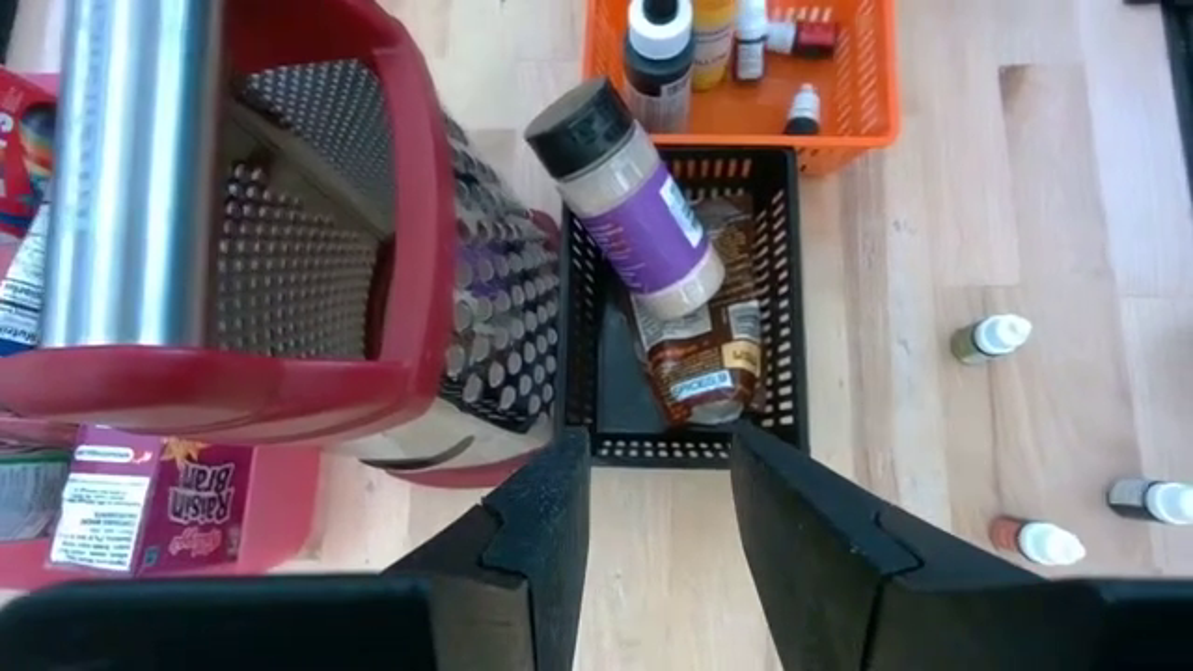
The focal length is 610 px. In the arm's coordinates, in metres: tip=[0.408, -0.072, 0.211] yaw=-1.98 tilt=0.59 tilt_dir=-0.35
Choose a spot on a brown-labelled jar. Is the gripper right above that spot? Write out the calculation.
Brown-labelled jar: at (699, 345)
Going straight down, the gripper lands at: (638, 476)
Gap right in the image ≈ 0.030 m
Gap up in the image ≈ 0.063 m
Image right, in the arm's axes = (cos(yaw), sin(yaw)) = (cos(-1.98), sin(-1.98)) = (-0.398, -0.917)
Image up, in the arm's axes = (-sin(yaw), cos(yaw)) = (0.917, -0.398)
Move = gap right × image right + gap up × image up = 0.030 × (-0.398, -0.917) + 0.063 × (0.917, -0.398) = (0.046, -0.053) m
Goal = tip + move = (0.408, -0.072) + (0.046, -0.053) = (0.454, -0.125) m
Distance to move = √(0.046² + (-0.053)²) = 0.070 m
Lined up (within 0.02 m)? 0.070 ≥ 0.02, so no
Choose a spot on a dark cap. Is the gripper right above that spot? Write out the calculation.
Dark cap: at (580, 127)
Going straight down, the gripper lands at: (638, 476)
Gap right in the image ≈ -0.023 m
Gap up in the image ≈ 0.136 m
Image right, in the arm's axes = (cos(yaw), sin(yaw)) = (cos(-1.98), sin(-1.98)) = (-0.398, -0.917)
Image up, in the arm's axes = (-sin(yaw), cos(yaw)) = (0.917, -0.398)
Move = gap right × image right + gap up × image up = -0.023 × (-0.398, -0.917) + 0.136 × (0.917, -0.398) = (0.134, -0.033) m
Goal = tip + move = (0.408, -0.072) + (0.134, -0.033) = (0.542, -0.105) m
Distance to move = √(0.134² + (-0.033)²) = 0.138 m
Lined up (within 0.02 m)? 0.138 ≥ 0.02, so no
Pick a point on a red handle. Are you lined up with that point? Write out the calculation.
Red handle: at (425, 205)
Going straight down, the gripper lands at: (638, 476)
Gap right in the image ≈ -0.054 m
Gap up in the image ≈ 0.060 m
Image right, in the arm's axes = (cos(yaw), sin(yaw)) = (cos(-1.98), sin(-1.98)) = (-0.398, -0.917)
Image up, in the arm's axes = (-sin(yaw), cos(yaw)) = (0.917, -0.398)
Move = gap right × image right + gap up × image up = -0.054 × (-0.398, -0.917) + 0.060 × (0.917, -0.398) = (0.077, 0.026) m
Goal = tip + move = (0.408, -0.072) + (0.077, 0.026) = (0.485, -0.046) m
Distance to move = √(0.077² + 0.026²) = 0.081 m
Lined up (within 0.02 m)? 0.081 ≥ 0.02, so no
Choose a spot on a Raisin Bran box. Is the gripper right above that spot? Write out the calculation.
Raisin Bran box: at (151, 504)
Going straight down, the gripper lands at: (638, 476)
Gap right in the image ≈ -0.206 m
Gap up in the image ≈ -0.014 m
Image right, in the arm's axes = (cos(yaw), sin(yaw)) = (cos(-1.98), sin(-1.98)) = (-0.398, -0.917)
Image up, in the arm's axes = (-sin(yaw), cos(yaw)) = (0.917, -0.398)
Move = gap right × image right + gap up × image up = -0.206 × (-0.398, -0.917) + (-0.014) × (0.917, -0.398) = (0.069, 0.194) m
Goal = tip + move = (0.408, -0.072) + (0.069, 0.194) = (0.477, 0.122) m
Distance to move = √(0.069² + 0.194²) = 0.206 m
Lined up (within 0.02 m)? 0.206 ≥ 0.02, so no
